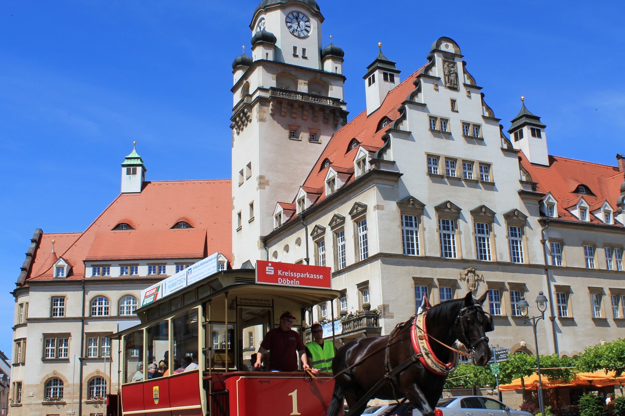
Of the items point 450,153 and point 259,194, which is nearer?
point 450,153

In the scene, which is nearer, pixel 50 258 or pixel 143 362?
pixel 143 362

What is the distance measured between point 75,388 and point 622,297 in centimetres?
4142

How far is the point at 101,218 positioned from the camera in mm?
66901

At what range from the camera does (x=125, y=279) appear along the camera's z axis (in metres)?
61.1

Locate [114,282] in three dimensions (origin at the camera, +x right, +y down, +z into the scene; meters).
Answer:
(-16.35, 6.16, 61.47)

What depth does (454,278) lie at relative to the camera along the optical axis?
1480 inches

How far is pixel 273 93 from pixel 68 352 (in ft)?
91.2

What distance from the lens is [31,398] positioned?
194 ft

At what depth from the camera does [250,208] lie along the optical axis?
5087cm

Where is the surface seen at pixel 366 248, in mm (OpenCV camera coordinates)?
(2764, 2077, 37490)

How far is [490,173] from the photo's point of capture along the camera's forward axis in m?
40.8

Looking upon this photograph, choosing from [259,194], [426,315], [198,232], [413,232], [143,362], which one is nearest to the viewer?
[426,315]

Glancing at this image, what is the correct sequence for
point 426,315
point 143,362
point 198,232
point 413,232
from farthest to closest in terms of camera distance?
point 198,232, point 413,232, point 143,362, point 426,315

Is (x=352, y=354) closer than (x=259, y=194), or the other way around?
(x=352, y=354)

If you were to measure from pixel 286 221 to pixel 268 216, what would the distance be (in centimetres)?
210

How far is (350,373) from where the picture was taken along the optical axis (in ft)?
39.0

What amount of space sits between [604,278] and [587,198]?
5977mm

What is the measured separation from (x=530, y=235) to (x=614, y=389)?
9.29 meters

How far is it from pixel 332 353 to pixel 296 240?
30807 millimetres

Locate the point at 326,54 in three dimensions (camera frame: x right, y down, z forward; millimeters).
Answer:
(1044, -11400, 54421)

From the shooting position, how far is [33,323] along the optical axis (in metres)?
60.7

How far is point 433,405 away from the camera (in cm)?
1040
